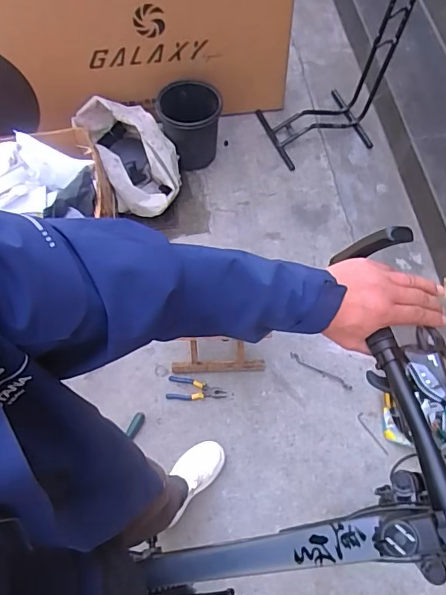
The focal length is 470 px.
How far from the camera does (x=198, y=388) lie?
151.4 centimetres

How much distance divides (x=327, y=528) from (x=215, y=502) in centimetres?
81.0

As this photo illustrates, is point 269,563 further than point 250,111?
No

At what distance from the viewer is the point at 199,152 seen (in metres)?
1.871

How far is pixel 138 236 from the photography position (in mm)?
415

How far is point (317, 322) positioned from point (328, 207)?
4.309ft

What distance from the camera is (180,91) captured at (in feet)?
6.006

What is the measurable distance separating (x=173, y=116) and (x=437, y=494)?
1705 millimetres

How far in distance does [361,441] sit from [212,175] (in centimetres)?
115.4

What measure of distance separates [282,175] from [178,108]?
481mm

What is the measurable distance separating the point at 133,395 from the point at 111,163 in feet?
2.842

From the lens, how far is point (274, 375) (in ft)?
5.013

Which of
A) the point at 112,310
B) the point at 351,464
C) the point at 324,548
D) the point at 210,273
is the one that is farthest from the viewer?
the point at 351,464

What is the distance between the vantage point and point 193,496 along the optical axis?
4.420 feet

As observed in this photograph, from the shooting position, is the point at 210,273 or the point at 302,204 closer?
the point at 210,273

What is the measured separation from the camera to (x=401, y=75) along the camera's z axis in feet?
5.882

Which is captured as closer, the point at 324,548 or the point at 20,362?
the point at 20,362

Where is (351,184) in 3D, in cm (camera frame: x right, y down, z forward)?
(51.4, -44.8, 192.8)

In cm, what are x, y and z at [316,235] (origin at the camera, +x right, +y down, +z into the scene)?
(33.7, -22.1, 173.2)

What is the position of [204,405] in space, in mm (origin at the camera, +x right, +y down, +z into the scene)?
(-59, 347, 1494)

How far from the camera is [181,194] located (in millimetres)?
1865

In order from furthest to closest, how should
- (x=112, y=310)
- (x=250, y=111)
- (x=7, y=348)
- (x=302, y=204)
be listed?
(x=250, y=111)
(x=302, y=204)
(x=112, y=310)
(x=7, y=348)

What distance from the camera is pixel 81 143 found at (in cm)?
166.6
